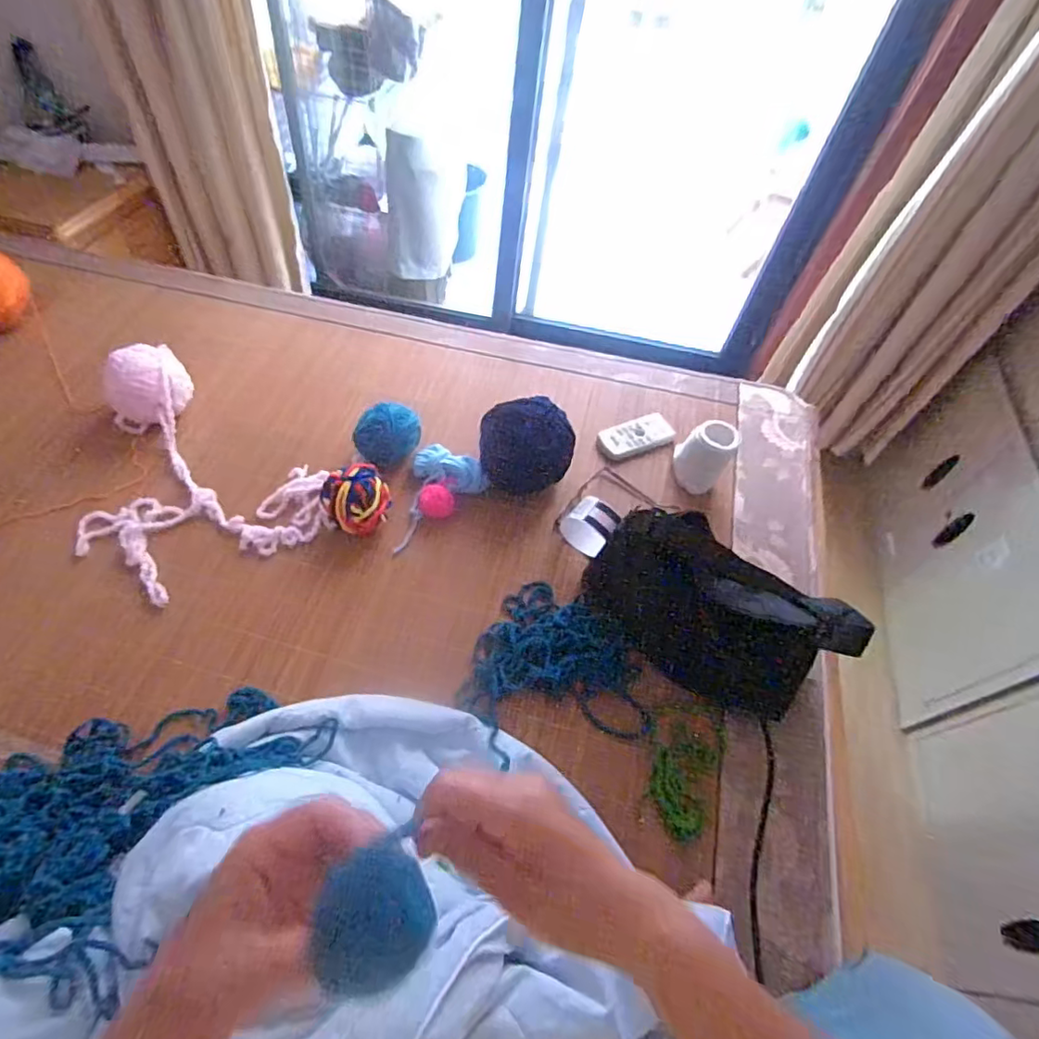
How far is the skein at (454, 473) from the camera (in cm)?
84.5
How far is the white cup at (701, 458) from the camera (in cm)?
82.3
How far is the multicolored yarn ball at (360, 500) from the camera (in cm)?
78.7
